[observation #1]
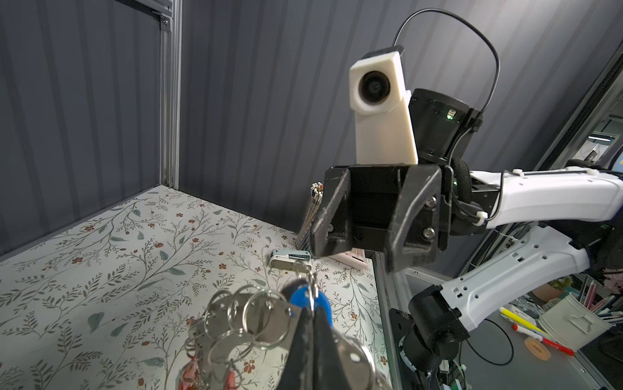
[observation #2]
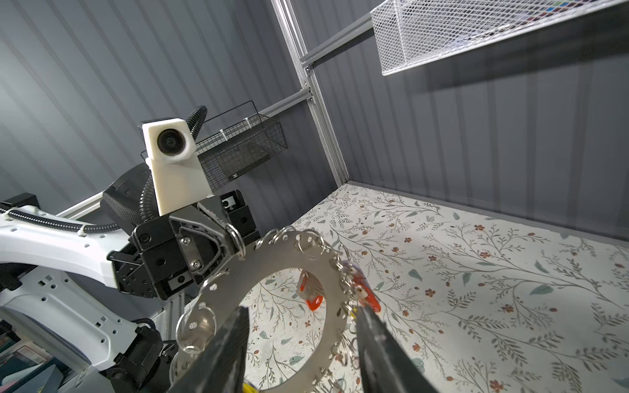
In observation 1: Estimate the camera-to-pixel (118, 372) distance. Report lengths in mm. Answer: 298
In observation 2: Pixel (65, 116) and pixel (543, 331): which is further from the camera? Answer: pixel (65, 116)
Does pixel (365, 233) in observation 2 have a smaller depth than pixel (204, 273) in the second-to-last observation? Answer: nope
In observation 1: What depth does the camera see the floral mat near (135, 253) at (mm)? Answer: 461
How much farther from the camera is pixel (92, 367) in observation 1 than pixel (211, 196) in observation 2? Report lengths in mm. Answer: 86
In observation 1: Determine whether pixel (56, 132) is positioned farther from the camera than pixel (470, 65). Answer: nope
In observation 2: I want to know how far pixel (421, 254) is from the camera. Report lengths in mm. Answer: 489
